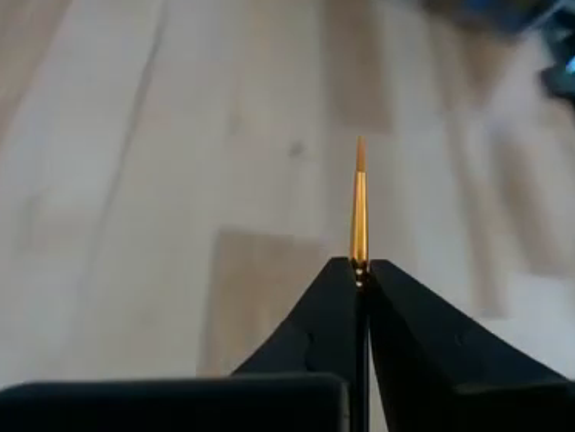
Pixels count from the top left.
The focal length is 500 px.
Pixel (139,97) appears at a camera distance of 0.236 m.
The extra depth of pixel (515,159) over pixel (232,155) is 0.054 m.
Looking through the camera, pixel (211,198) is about 0.217 m away.
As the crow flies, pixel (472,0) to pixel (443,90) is 0.090 m.
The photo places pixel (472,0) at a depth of 0.341 m.
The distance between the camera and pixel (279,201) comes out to 0.225 m.
